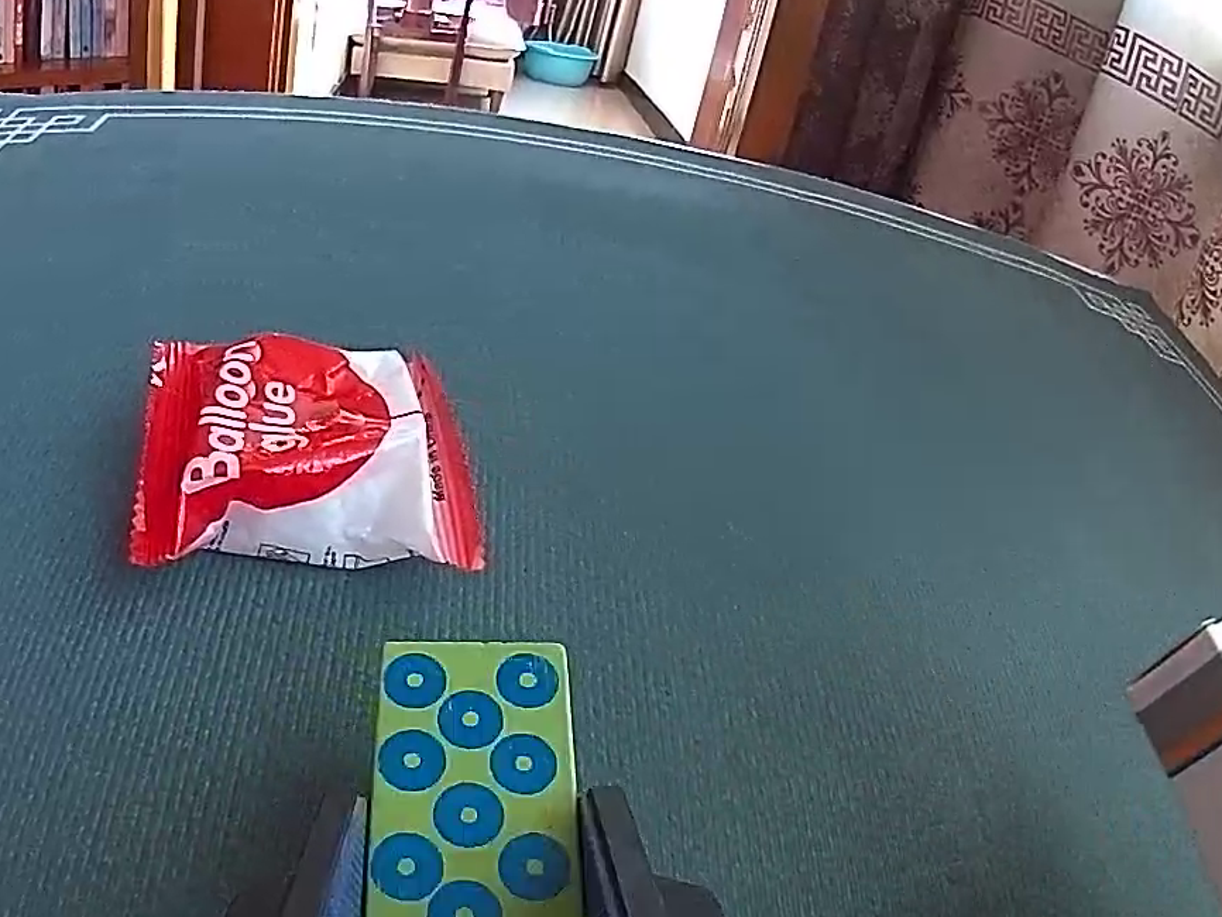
Which is closer to where the photo was taken from, the red balloon glue packet @ x=299, y=452 or the small white box @ x=1200, y=706? small white box
Before the grasp: does the red balloon glue packet @ x=299, y=452 fit within a 17 cm grip aperture? Return a boolean. true
Length of the straight line joining the red balloon glue packet @ x=299, y=452 and the small white box @ x=1200, y=706 in cm? Just the number. 17.0
